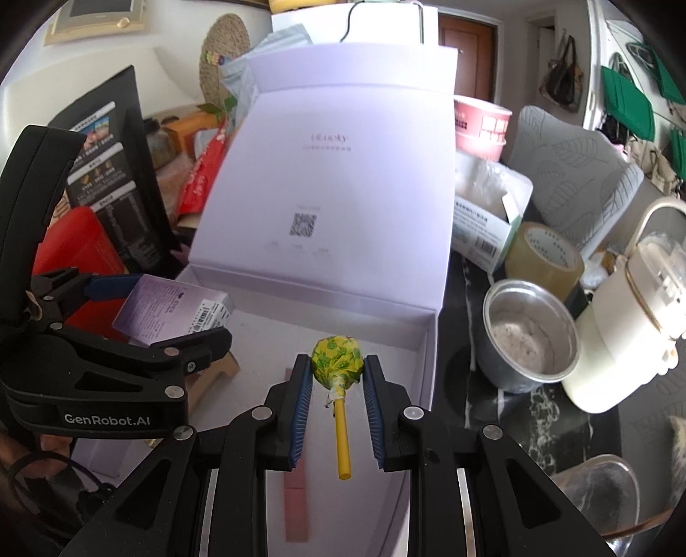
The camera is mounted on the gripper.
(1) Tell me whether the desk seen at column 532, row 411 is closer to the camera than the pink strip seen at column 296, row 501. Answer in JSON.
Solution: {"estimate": false}
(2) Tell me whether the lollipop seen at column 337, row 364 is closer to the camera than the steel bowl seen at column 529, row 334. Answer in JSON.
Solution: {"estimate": true}
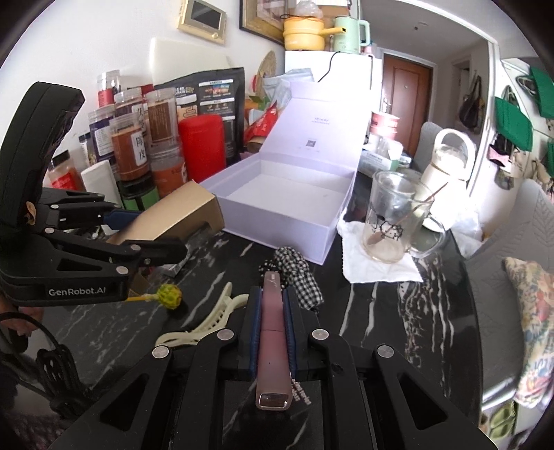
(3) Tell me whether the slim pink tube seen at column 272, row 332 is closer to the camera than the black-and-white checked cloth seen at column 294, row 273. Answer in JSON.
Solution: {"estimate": true}
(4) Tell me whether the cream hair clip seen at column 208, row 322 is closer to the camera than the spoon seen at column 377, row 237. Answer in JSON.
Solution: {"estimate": true}
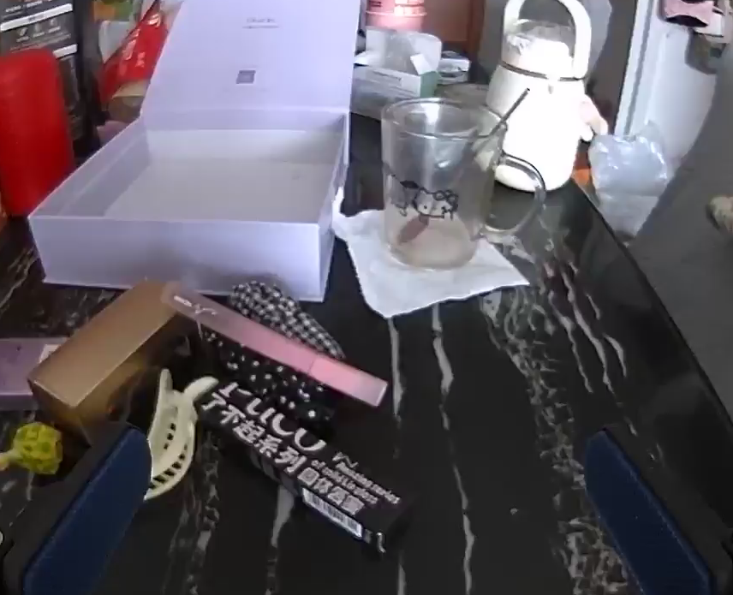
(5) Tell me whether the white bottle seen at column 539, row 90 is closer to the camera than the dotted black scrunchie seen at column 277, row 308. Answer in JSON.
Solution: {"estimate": false}
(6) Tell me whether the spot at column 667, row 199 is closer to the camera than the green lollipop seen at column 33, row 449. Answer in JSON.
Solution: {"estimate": false}
